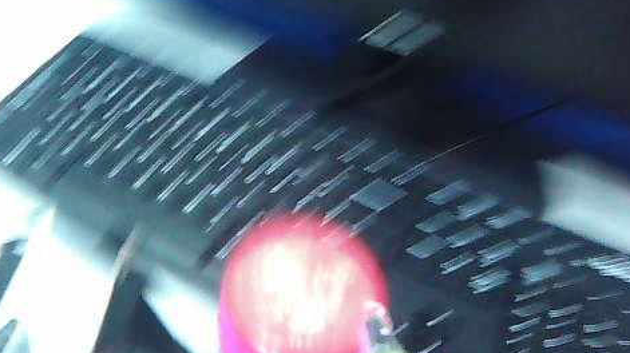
Is the keyboard seen at (281, 170) sitting left or right of the fingertips?

For alignment with the keyboard seen at (281, 170), the direction of travel is right.

Is the cap seen at (301, 310) sitting left or right of the fingertips?

For alignment with the cap seen at (301, 310), the direction of travel is right.

